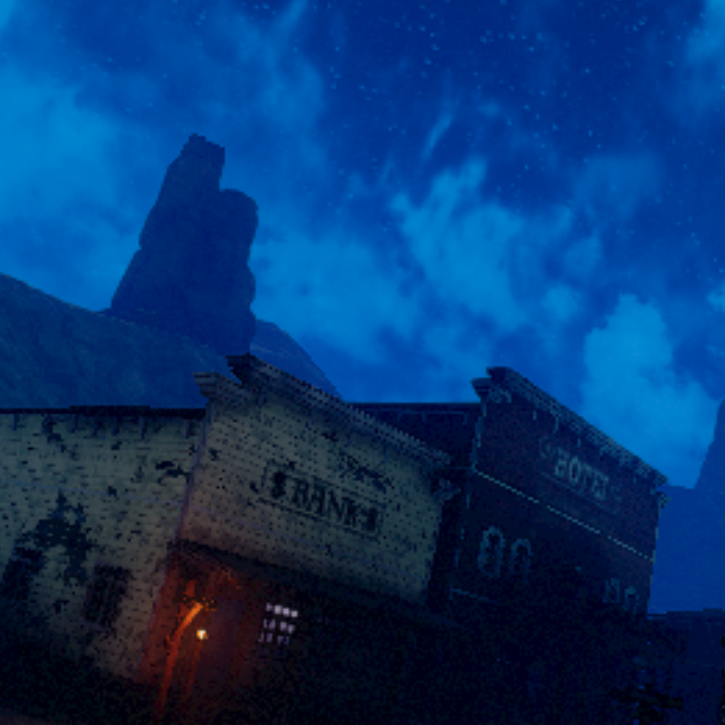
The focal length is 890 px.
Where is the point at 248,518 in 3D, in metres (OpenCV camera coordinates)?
(-2.84, 3.91, 22.21)

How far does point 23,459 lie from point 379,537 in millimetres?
10598

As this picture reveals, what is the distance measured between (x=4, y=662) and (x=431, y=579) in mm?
13857

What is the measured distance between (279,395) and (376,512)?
5224 millimetres

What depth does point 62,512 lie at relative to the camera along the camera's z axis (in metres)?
23.7

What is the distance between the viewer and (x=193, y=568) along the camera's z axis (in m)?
19.6

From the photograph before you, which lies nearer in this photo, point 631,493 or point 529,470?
point 529,470

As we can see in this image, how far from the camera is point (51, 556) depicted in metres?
23.3

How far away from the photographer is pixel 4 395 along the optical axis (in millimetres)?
65524

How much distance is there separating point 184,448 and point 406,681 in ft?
35.7

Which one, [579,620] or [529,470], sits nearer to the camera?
[579,620]

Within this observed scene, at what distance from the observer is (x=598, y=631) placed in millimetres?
29681

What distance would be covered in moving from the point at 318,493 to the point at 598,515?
17330 millimetres

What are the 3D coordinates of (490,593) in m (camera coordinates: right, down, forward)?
(4.44, 8.02, 30.67)

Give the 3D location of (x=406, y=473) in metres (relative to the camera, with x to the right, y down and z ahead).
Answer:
(1.36, 3.42, 27.09)

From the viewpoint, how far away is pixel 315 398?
77.8ft

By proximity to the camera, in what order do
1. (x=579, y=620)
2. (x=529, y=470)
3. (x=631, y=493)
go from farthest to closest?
(x=631, y=493)
(x=529, y=470)
(x=579, y=620)

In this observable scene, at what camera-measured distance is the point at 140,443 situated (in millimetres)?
22667

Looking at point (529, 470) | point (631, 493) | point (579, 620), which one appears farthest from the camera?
point (631, 493)

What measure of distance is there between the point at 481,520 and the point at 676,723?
850 inches

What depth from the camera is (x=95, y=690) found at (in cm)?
2050

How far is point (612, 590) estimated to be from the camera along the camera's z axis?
125 ft
